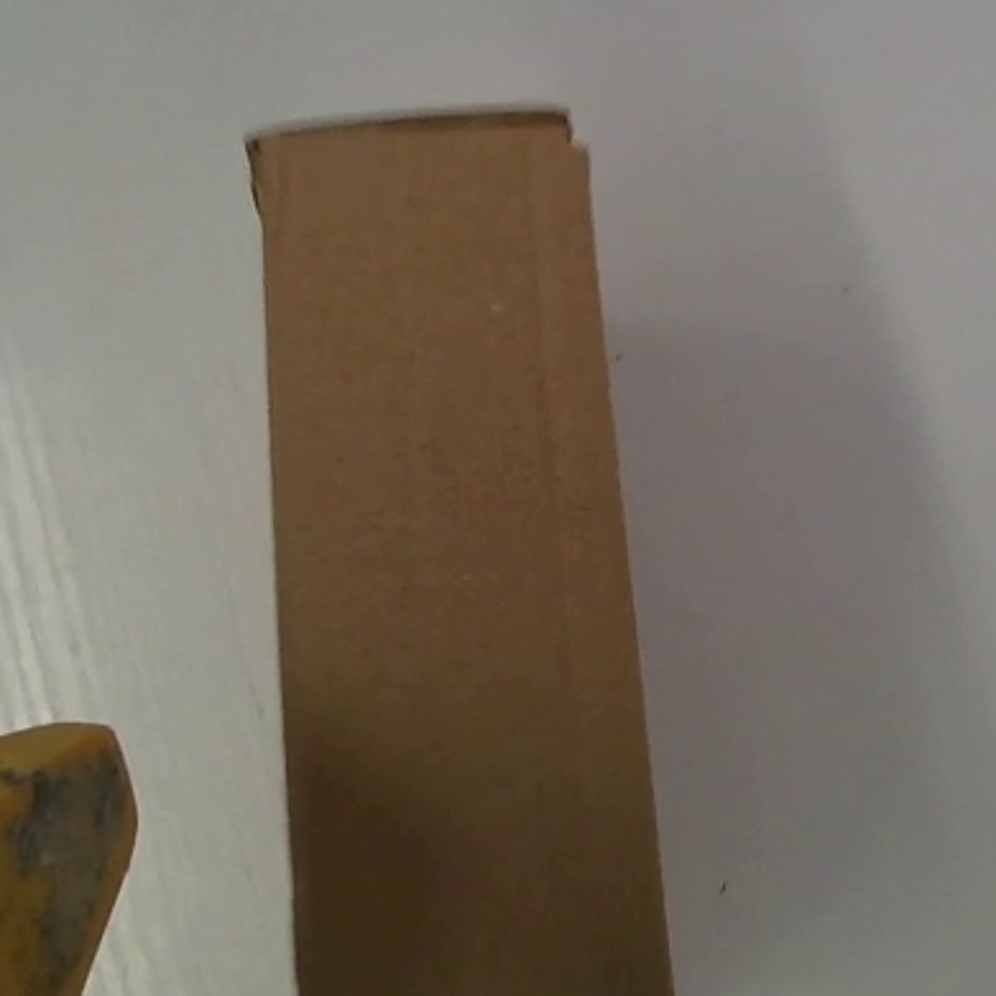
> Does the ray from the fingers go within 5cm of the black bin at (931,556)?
I can't spot any black bin.
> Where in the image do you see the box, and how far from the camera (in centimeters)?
(453,563), 11cm
